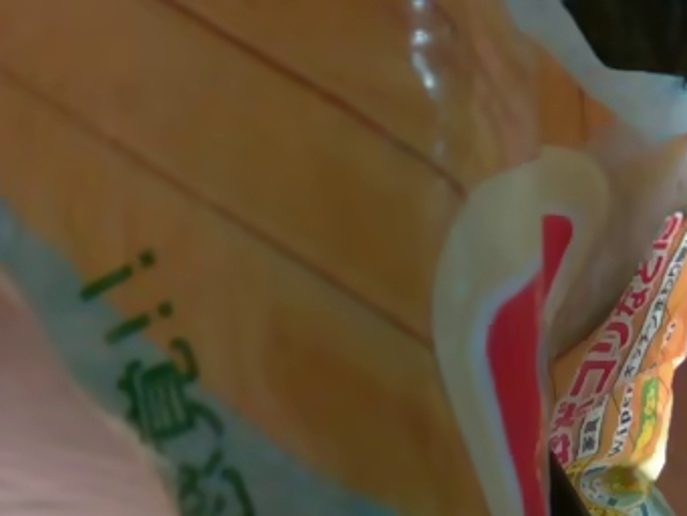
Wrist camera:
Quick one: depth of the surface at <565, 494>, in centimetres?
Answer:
5.9 cm
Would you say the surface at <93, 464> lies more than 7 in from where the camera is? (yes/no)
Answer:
Yes
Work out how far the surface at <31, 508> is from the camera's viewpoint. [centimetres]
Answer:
34.7 cm
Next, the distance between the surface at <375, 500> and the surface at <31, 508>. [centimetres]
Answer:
34.2 cm
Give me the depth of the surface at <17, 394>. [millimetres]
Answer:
349 mm
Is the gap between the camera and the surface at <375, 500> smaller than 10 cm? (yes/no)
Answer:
Yes
